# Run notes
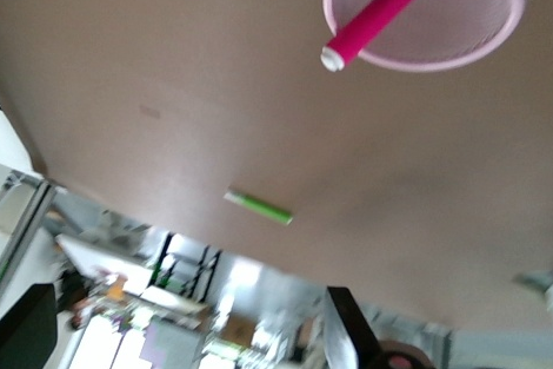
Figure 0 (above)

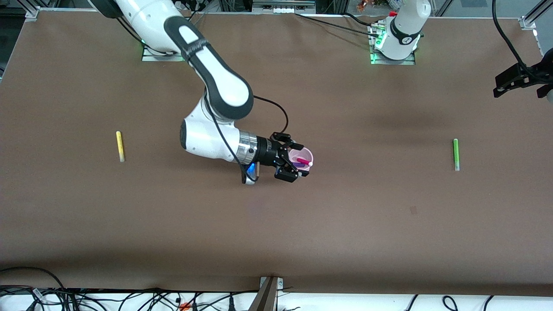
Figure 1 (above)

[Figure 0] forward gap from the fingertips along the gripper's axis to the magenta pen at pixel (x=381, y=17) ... 5.8 cm
